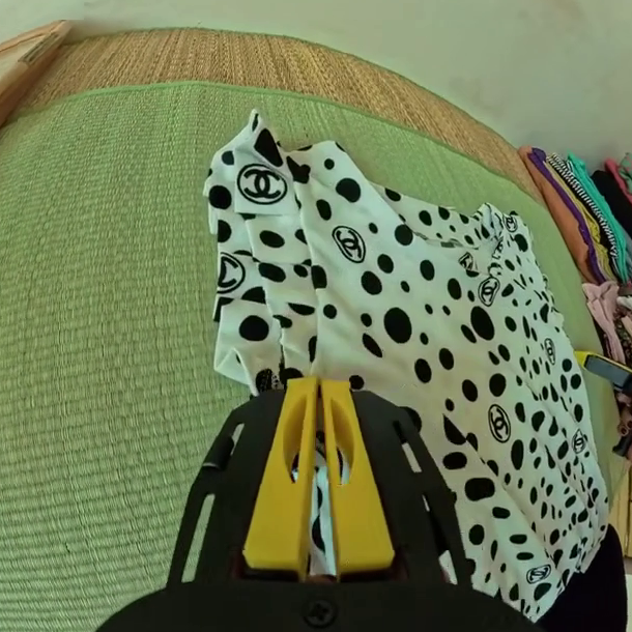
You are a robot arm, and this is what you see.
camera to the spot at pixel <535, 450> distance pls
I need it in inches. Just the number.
10.2
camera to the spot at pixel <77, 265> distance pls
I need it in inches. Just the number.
6.9
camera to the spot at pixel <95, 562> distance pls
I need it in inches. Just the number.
4.0
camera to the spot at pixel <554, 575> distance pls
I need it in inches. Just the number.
7.2
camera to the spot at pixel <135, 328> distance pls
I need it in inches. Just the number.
6.9
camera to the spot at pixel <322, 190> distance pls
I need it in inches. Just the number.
10.2
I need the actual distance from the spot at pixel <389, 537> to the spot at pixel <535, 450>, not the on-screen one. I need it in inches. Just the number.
12.9
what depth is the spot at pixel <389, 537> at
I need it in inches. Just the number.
2.2
